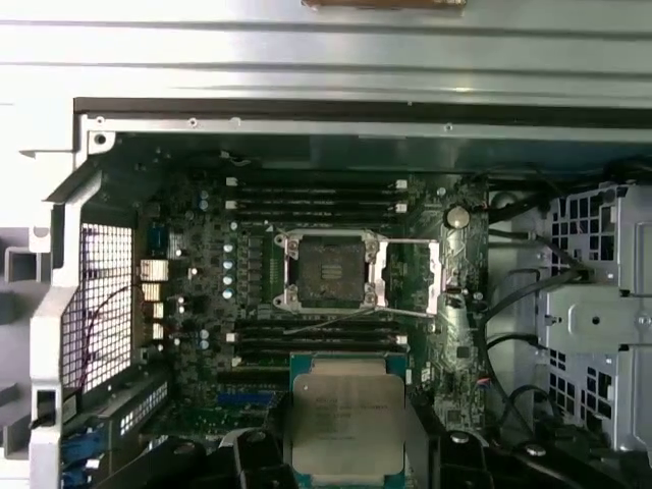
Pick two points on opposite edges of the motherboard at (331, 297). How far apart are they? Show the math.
Actual size ≈ 28.9 cm
Opposite edges: (159, 302), (482, 293)
Size in the image = √((482 − 159)² + (302 − 293)²) = 323 px
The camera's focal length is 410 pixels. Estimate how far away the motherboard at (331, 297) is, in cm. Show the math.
Distance from the camera = focal length × actual size / size in the image = 410 × 28.9 / 323 = 36.7 cm
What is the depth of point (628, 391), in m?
0.291
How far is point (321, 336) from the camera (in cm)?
36.5
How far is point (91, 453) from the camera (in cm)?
24.9
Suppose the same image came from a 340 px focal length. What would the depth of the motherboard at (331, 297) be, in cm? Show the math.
Distance from the camera = focal length × actual size / size in the image = 340 × 28.9 / 323 = 30.4 cm
